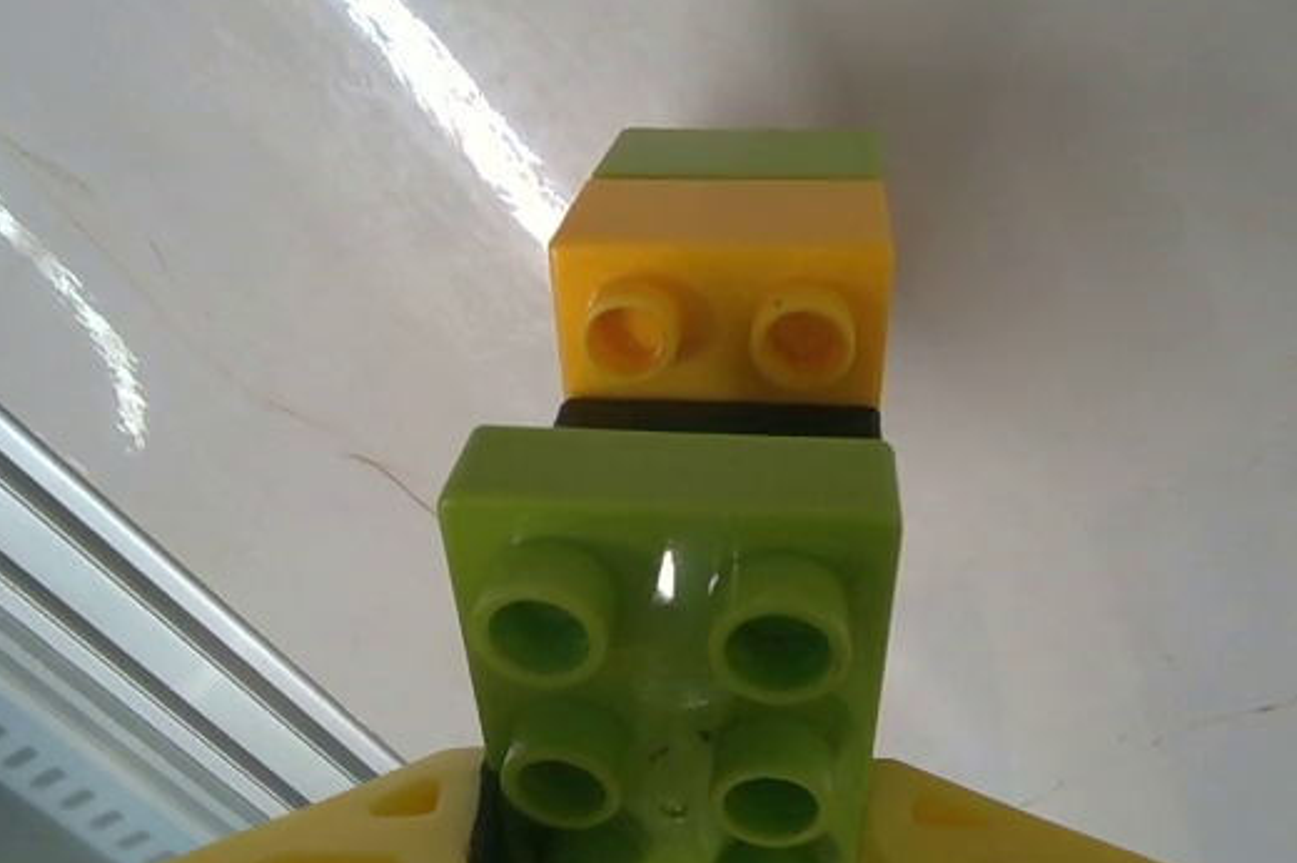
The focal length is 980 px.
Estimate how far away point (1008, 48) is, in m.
0.14
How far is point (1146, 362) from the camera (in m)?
0.17
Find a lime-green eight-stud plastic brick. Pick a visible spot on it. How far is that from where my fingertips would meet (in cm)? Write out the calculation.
Where the fingertips would meet: pixel (677, 802), depth ~ 9.4 cm
Lime-green eight-stud plastic brick: pixel (677, 594), depth ~ 7.1 cm
Ahead = object depth - fingertip depth = 7.1 - 9.4 = -2.3 cm
Right of the fingertips ~ 0.0 cm
Down from the fingertips ~ -2.3 cm
Straight-line distance = sqrt(ahead**2 + right**2 + down**2) = sqrt((-2.3)**2 + 0.0**2 + (-2.3)**2) = 3.3 cm
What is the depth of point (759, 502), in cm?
6.8
